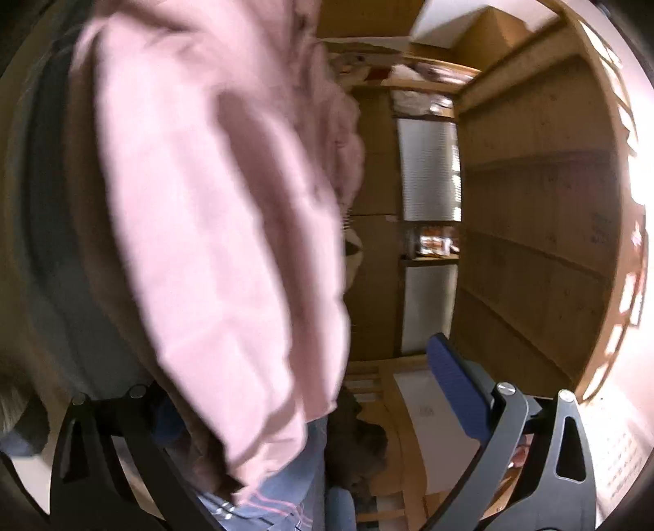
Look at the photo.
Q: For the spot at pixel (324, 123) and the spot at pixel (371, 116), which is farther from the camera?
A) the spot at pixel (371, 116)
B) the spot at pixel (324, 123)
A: A)
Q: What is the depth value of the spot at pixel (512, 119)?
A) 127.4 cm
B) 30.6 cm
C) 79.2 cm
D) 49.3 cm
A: C)
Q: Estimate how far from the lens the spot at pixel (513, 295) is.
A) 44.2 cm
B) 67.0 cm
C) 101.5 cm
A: C)
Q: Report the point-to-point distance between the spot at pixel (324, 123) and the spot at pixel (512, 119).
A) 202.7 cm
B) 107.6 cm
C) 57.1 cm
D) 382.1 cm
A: B)
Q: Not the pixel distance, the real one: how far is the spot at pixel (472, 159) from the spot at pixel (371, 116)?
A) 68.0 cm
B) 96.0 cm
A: A)
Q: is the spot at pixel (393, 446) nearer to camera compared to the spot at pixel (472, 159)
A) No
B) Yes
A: B)
